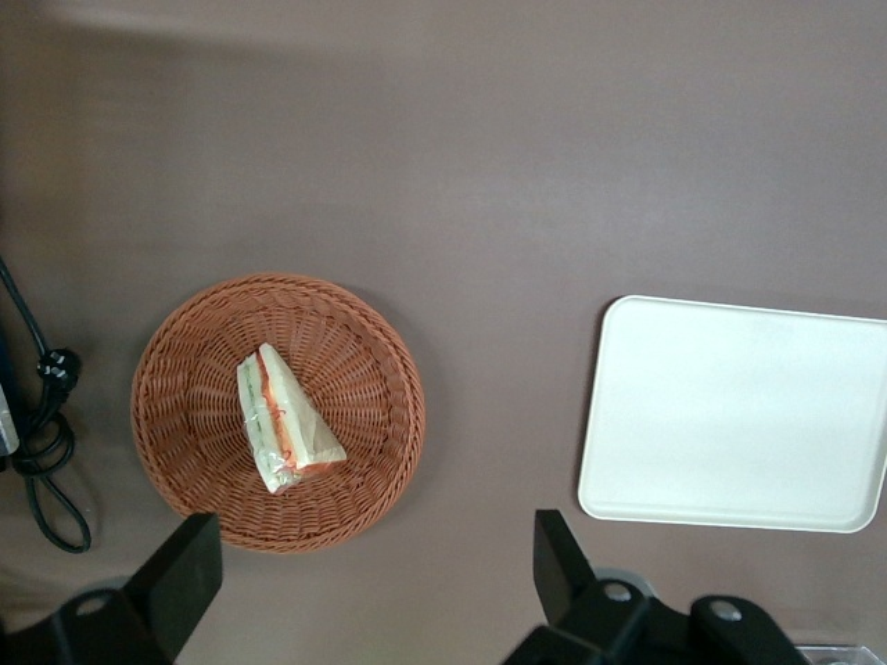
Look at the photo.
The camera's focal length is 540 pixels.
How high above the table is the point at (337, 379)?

~1.9 centimetres

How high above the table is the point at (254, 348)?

~1.7 centimetres

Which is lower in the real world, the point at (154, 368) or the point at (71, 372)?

The point at (71, 372)

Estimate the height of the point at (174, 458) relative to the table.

~3.6 centimetres

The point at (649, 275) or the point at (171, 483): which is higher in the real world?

The point at (171, 483)

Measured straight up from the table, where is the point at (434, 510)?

~0.0 centimetres

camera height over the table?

~58.6 centimetres

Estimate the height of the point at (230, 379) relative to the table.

~1.6 centimetres

